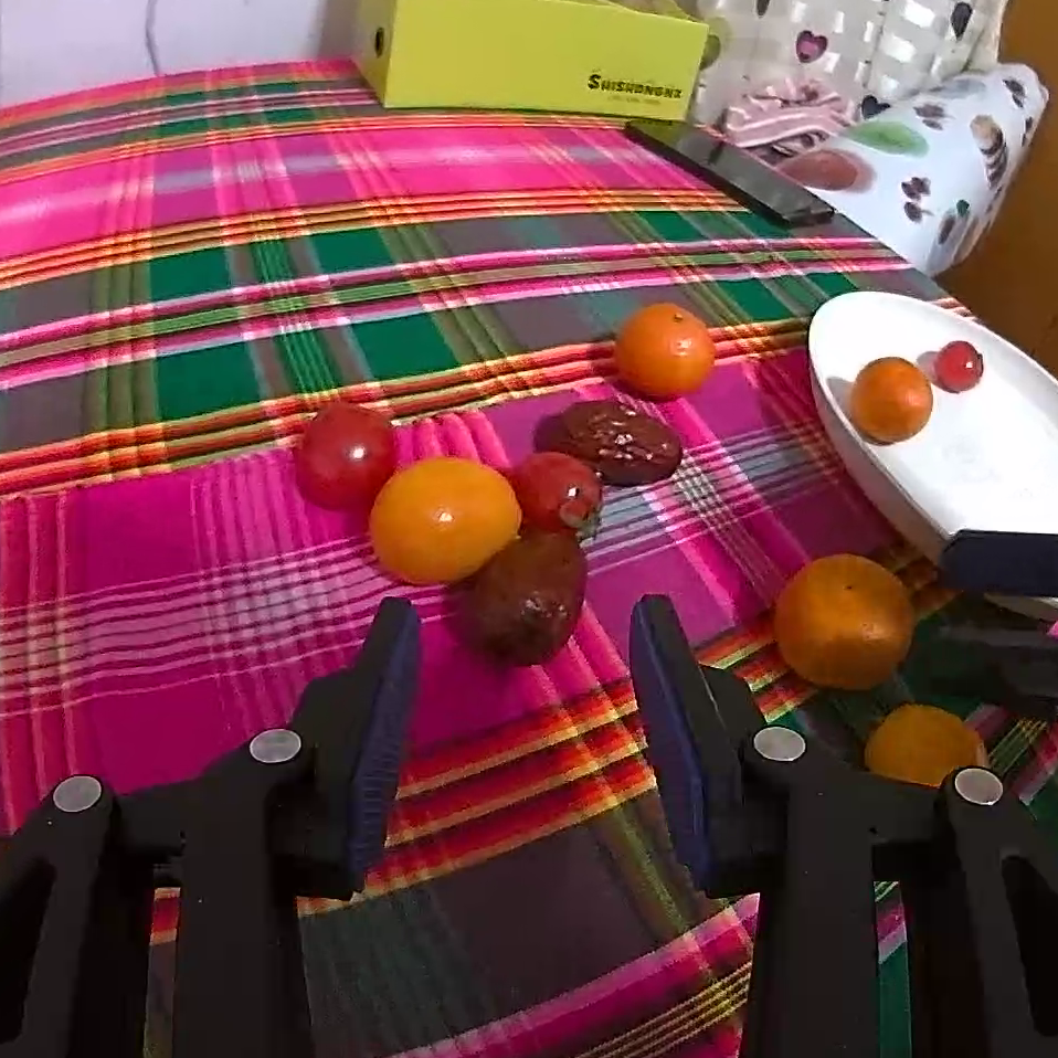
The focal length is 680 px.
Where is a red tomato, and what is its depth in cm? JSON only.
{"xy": [349, 442], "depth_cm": 18.5}
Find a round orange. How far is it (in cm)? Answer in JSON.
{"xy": [846, 616], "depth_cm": 15.8}
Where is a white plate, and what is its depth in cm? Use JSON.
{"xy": [1006, 452], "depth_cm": 26.8}
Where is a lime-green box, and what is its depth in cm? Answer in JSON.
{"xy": [478, 9], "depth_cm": 41.5}
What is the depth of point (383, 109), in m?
0.449
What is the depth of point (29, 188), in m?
0.311
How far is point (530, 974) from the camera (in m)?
0.112
